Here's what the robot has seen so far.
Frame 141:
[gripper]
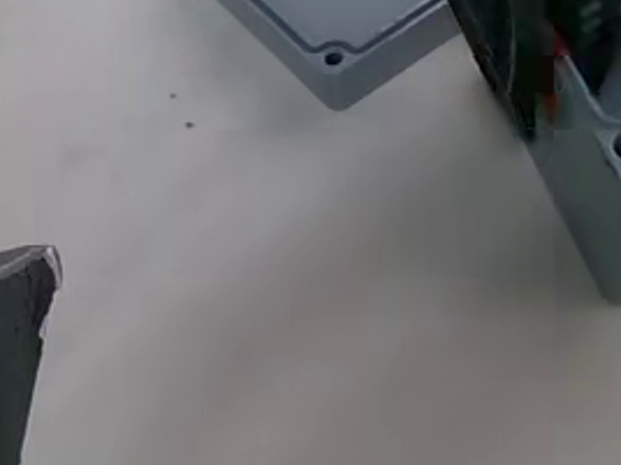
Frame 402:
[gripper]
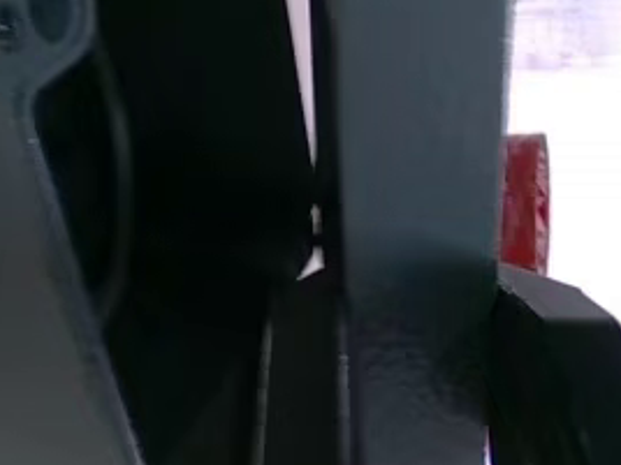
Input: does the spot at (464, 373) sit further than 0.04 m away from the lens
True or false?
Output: True
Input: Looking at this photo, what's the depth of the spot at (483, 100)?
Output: 0.083 m
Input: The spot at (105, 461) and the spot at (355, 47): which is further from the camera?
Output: The spot at (105, 461)
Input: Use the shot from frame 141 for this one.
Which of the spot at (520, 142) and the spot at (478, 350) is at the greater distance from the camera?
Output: The spot at (520, 142)
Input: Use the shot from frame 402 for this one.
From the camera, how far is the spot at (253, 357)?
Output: 0.080 m
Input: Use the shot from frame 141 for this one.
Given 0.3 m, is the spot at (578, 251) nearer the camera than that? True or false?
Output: True
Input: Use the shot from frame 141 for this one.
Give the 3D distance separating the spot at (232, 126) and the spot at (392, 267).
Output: 0.059 m
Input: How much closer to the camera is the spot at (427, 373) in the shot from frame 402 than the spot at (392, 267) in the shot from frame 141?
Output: 0.110 m
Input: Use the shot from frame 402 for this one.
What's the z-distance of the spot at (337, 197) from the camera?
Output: 0.086 m
